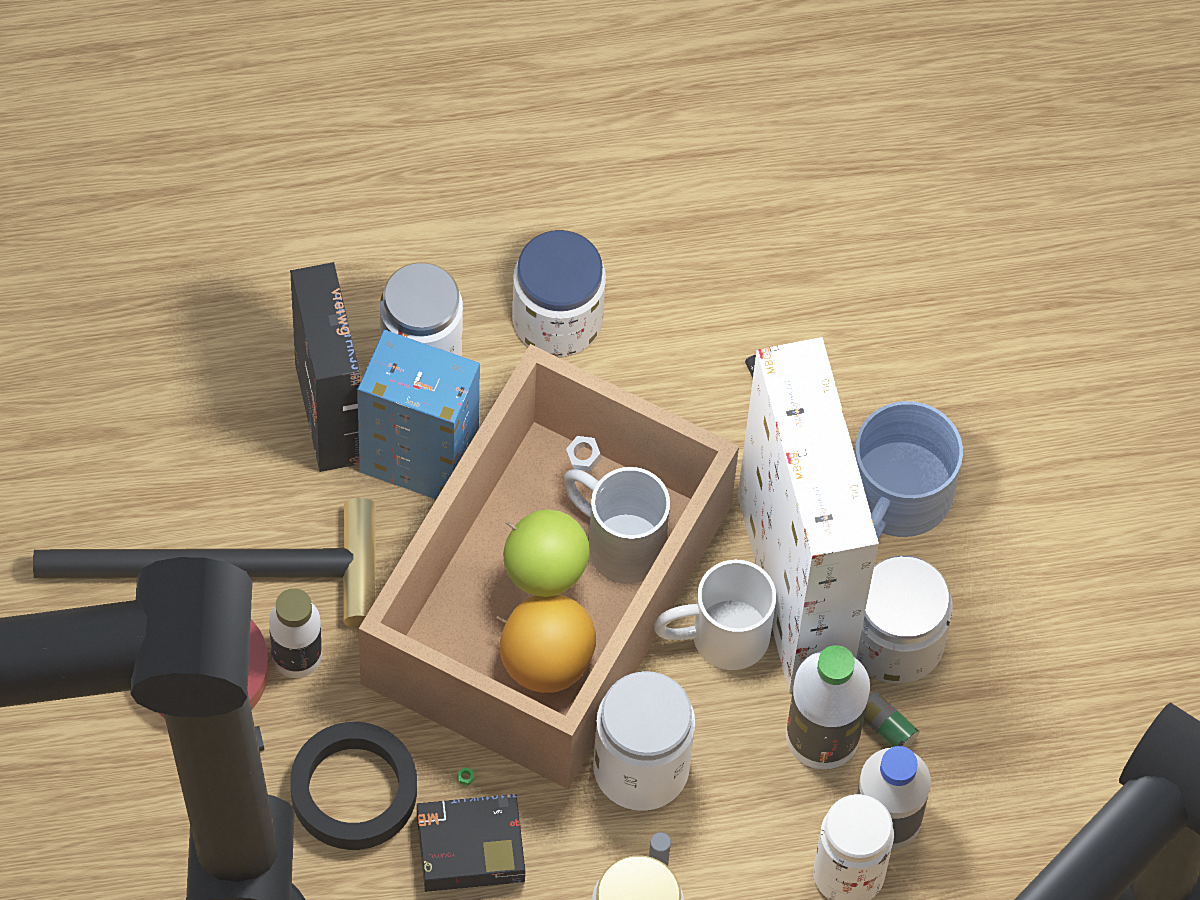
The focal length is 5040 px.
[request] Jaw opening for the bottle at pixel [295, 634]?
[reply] Somewhere near 4 cm.
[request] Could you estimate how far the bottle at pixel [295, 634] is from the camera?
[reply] About 420 cm.
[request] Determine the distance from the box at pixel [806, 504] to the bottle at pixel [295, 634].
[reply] 46 cm
